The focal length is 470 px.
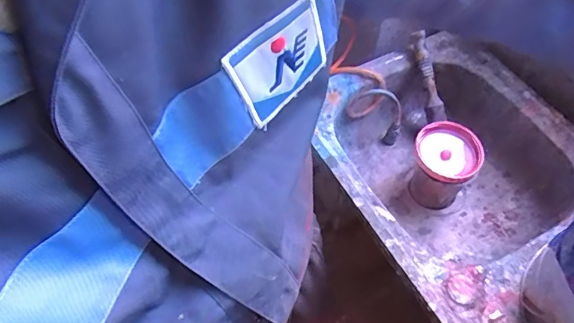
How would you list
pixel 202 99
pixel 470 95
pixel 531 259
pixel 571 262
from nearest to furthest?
pixel 202 99, pixel 571 262, pixel 531 259, pixel 470 95

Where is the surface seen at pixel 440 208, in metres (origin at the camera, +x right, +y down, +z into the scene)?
(0.264, 0.081, 0.818)

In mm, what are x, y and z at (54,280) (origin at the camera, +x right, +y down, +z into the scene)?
(-109, 56, 222)

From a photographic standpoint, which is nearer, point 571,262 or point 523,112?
point 571,262

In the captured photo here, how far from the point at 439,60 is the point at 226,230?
2.329 feet

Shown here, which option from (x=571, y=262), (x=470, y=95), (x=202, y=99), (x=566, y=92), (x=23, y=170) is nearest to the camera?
(x=23, y=170)

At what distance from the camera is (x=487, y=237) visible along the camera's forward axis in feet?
2.580

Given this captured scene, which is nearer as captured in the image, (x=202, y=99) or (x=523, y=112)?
(x=202, y=99)

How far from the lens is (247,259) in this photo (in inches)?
11.85

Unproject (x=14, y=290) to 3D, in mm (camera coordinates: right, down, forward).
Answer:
(-119, 56, 207)

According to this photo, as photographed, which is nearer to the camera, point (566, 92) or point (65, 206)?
point (65, 206)

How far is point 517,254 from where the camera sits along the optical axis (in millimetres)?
652

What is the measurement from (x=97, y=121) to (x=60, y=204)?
0.043 meters

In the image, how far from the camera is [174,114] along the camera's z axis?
0.257 m

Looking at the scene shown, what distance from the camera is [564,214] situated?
72.7cm

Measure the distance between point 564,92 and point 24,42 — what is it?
2.747ft

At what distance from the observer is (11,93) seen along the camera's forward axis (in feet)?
0.597

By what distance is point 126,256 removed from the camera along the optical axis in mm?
258

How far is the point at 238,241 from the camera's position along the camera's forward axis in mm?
299

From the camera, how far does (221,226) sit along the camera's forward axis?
296mm

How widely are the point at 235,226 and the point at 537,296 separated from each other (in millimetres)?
459

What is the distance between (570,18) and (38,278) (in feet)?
1.211

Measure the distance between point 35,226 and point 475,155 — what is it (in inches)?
27.08
